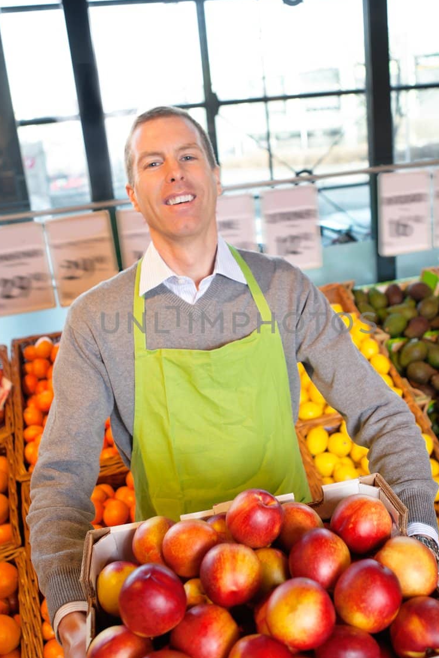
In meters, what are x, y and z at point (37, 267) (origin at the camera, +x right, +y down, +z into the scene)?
(-0.81, -0.27, 2.59)

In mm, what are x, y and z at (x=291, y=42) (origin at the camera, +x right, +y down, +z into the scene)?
(698, -2750, 5492)

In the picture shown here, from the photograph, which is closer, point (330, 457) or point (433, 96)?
point (330, 457)

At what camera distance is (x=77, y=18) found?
3654 mm

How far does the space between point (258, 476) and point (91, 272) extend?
1.41 metres

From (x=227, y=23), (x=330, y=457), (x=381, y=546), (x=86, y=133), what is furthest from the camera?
(x=227, y=23)

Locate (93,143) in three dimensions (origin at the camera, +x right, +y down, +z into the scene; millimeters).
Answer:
(-853, -1254, 3923)

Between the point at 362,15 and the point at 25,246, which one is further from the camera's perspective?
the point at 362,15

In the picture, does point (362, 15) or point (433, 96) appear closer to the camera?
point (362, 15)

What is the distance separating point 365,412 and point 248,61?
459cm

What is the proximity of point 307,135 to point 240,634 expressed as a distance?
6043mm

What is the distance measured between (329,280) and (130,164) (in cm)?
389

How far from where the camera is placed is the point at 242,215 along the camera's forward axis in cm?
272

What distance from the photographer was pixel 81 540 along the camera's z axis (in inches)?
52.1

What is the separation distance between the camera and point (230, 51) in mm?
5104

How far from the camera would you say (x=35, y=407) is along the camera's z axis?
8.31ft

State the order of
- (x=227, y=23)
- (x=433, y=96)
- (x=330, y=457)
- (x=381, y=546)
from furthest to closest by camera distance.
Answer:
(x=433, y=96), (x=227, y=23), (x=330, y=457), (x=381, y=546)

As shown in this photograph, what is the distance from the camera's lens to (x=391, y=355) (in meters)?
2.99

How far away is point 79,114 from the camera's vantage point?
3811 millimetres

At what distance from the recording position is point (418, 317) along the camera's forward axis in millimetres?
3082

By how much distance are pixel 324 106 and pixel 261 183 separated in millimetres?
3667

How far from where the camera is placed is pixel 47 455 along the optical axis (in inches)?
55.9

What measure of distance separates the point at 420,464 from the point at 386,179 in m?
1.72
